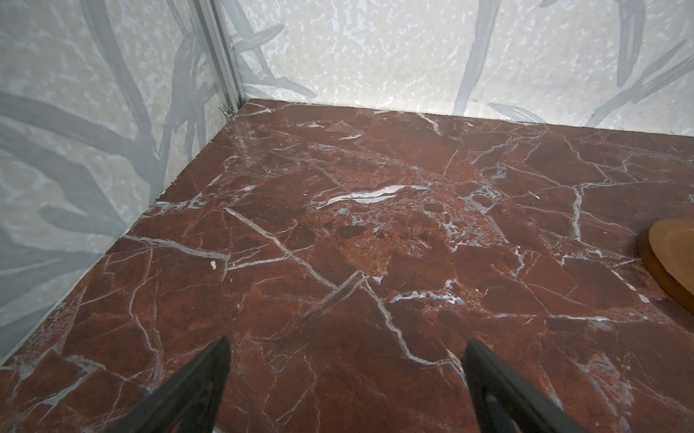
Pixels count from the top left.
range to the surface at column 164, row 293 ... 189 millimetres
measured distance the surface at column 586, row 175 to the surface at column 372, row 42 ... 322 millimetres
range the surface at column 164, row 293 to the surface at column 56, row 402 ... 72 millimetres
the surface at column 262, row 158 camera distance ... 302 millimetres
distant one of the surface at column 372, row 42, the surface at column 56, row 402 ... The surface at column 372, row 42
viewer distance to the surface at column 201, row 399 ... 80 millimetres
